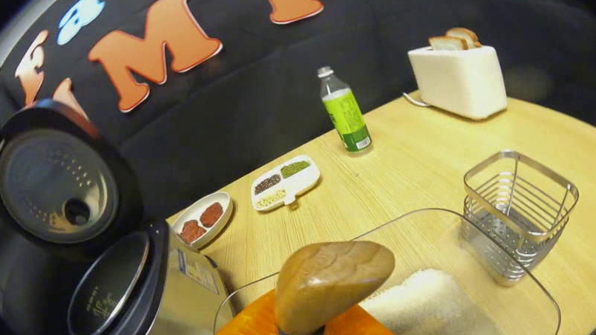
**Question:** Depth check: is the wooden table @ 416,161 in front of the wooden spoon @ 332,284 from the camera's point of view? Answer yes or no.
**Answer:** no

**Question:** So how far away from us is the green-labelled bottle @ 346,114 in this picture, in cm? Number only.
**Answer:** 42.8

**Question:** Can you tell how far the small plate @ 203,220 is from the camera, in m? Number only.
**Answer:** 0.525

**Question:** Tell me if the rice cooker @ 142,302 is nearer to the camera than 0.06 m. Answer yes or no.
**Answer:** no

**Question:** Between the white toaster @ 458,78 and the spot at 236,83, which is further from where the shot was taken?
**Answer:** spot at 236,83

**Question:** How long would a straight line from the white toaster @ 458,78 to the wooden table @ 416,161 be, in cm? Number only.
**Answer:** 20.5

